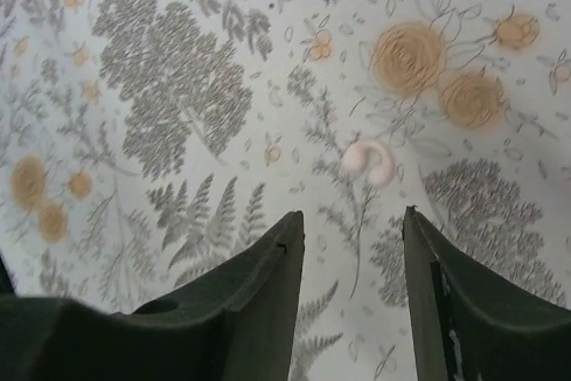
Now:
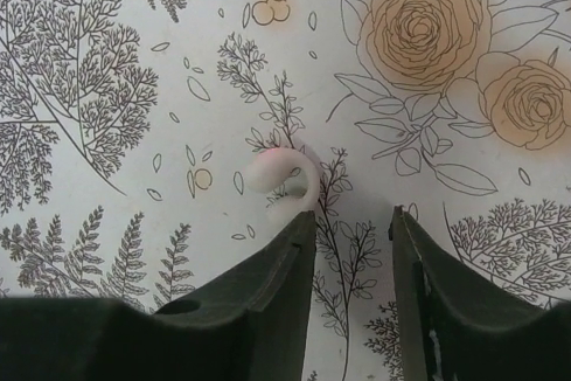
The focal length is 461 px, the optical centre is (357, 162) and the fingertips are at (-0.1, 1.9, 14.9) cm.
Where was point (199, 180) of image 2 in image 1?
[272, 155]
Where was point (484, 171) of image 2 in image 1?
[443, 142]
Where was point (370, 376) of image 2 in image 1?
[373, 283]
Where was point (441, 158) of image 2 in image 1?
[417, 135]
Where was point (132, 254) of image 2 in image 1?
[228, 203]
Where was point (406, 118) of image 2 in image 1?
[397, 111]
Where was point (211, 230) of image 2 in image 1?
[277, 186]
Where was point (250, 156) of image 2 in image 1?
[303, 138]
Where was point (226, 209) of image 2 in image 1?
[287, 172]
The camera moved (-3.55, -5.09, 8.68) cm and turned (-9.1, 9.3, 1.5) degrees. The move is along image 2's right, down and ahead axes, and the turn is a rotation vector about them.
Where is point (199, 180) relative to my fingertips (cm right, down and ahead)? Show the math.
Match in image 1: (272, 155)
Lens distortion: small
With the camera's turn undone = (272, 155) rotated by (9.1, -9.3, -1.5) degrees = (188, 82)
Disparity in y = 82 − 180 = -98 px
Pixels from centre = 82 − 162 = -80 px
Depth = (focal length × move down − pixels from centre × move ahead) ÷ disparity = (461 × (-5.09) − (-80) × 8.68) ÷ (-98) = (-2346.49 − (-694.4)) ÷ (-98) = -1652.09 ÷ (-98) = 16.9 cm
Right of the camera = (x − centre x) × depth ÷ focal length = (199 − 357) × 16.9 ÷ 461 = -5.8 cm
Down from the camera = (y − centre y) × depth ÷ focal length = (180 − 162) × 16.9 ÷ 461 = 0.7 cm
Offset = (right, down, depth) − fingertips = (-5.8, 0.7, 16.9) − (-0.1, 1.9, 14.9) = (-5.7, -1.2, 2.0) cm
Is that point where the fingertips would close? no
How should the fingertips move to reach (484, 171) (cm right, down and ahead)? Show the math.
Match in image 1: (443, 142)
Lens distortion: small
With the camera's turn undone = (443, 142) rotated by (9.1, -9.3, -1.5) degrees = (366, 67)
Disparity in x = 366 − 484 = -118 px
Pixels from centre = 366 − 357 = 9 px
Depth = (focal length × move right − pixels from centre × move ahead) ÷ disparity = (461 × (-3.55) − 9 × 8.68) ÷ (-118) = (-1636.55 − 78.12) ÷ (-118) = -1714.67 ÷ (-118) = 14.5 cm
Right of the camera = (x − centre x) × depth ÷ focal length = (484 − 357) × 14.5 ÷ 461 = 4.0 cm
Down from the camera = (y − centre y) × depth ÷ focal length = (171 − 162) × 14.5 ÷ 461 = 0.3 cm
Offset = (right, down, depth) − fingertips = (4.0, 0.3, 14.5) − (-0.1, 1.9, 14.9) = (4.1, -1.6, -0.4) cm
Is that point where the fingertips would close? maybe
